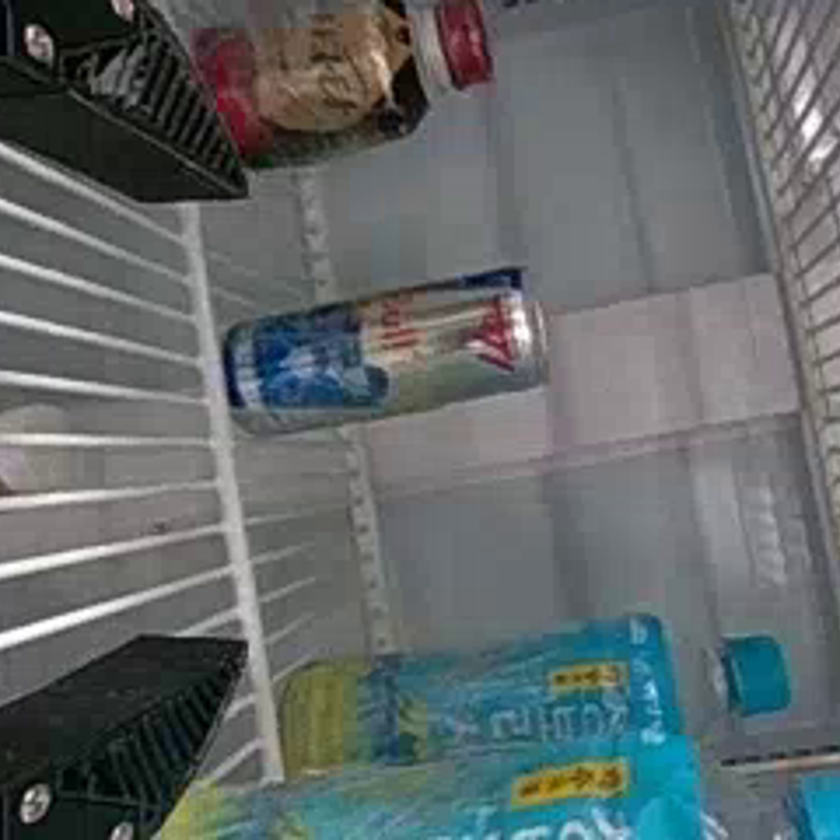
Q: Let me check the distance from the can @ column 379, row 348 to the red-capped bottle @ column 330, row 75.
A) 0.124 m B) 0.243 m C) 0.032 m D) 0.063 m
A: A
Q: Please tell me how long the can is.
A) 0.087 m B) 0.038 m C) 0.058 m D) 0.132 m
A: D
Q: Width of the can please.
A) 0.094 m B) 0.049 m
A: B
